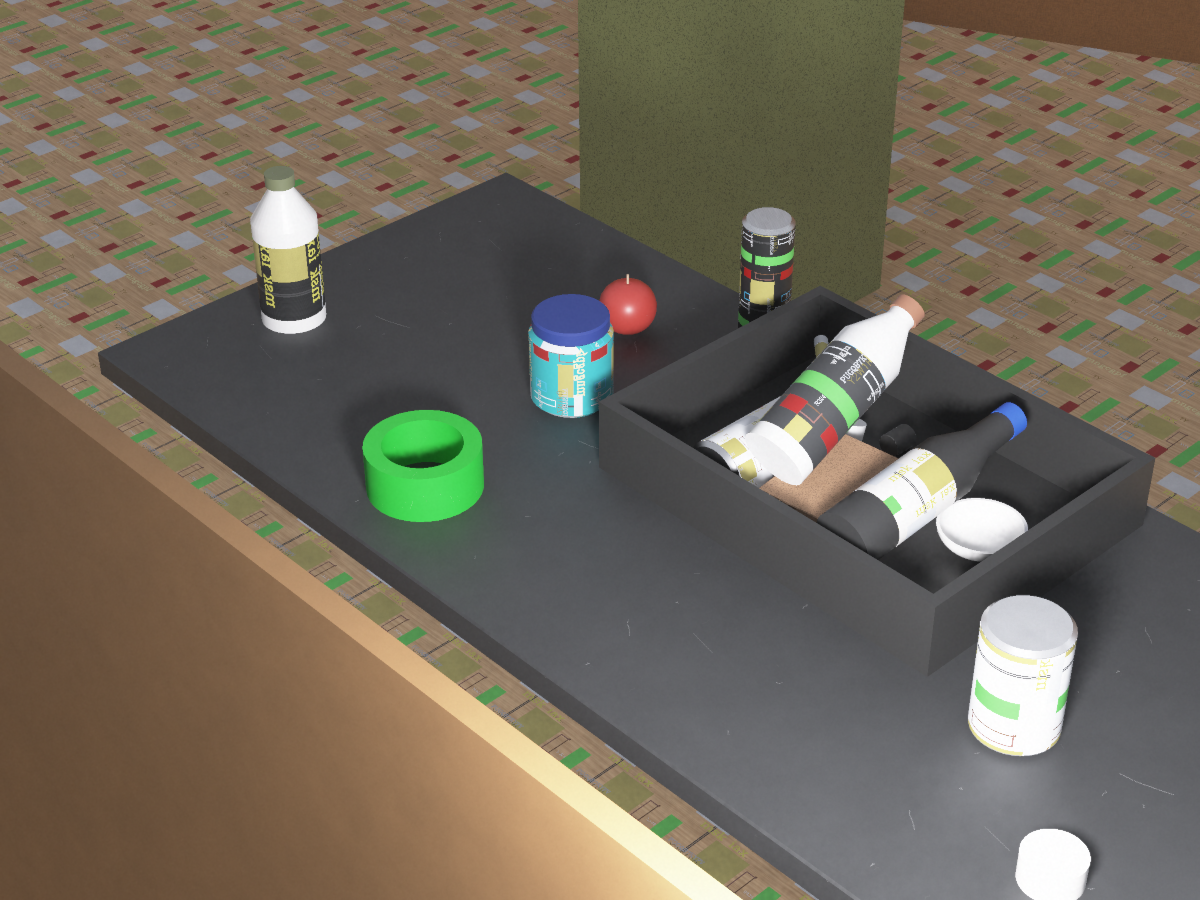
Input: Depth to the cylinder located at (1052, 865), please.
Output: 5.0 ft
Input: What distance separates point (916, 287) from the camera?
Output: 13.2 ft
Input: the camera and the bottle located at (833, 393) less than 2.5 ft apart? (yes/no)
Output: no
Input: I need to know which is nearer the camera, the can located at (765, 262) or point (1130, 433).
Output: the can located at (765, 262)
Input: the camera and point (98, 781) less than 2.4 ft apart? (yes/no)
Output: no
